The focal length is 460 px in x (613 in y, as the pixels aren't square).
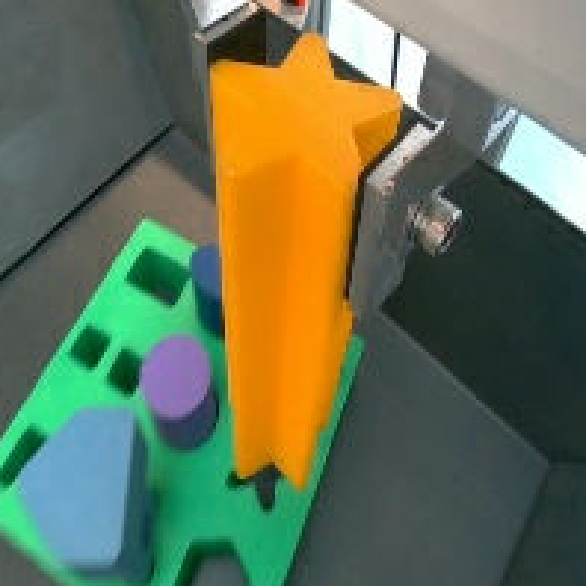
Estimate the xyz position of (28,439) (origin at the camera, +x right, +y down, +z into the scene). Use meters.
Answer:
(-0.210, 0.087, 0.356)

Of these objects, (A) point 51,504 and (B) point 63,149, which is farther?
(B) point 63,149

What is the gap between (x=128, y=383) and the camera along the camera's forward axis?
407 mm

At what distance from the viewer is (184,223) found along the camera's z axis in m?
0.505

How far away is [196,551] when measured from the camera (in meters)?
0.342

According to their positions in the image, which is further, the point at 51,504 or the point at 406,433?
the point at 406,433

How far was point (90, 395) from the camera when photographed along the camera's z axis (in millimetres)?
365

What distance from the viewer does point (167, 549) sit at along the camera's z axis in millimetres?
320

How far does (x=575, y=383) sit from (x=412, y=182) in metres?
0.336

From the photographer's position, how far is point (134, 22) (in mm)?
542

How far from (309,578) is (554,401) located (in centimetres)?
23.2

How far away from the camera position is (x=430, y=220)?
0.375 feet

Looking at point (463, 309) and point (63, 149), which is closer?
point (463, 309)

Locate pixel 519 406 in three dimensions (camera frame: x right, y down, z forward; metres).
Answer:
(0.202, 0.076, 0.414)

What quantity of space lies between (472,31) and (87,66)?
53.3cm

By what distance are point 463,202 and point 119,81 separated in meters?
0.393

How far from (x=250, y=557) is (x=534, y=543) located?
232 mm

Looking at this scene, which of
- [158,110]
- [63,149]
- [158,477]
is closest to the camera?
[158,477]

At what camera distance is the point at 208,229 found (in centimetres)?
50.3

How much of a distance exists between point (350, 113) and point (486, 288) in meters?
0.295

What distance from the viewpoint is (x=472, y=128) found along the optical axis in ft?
0.329

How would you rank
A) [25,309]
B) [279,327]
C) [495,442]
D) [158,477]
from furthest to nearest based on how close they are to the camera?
[25,309], [495,442], [158,477], [279,327]

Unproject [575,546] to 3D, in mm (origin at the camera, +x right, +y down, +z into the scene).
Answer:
(215, 144, 351)
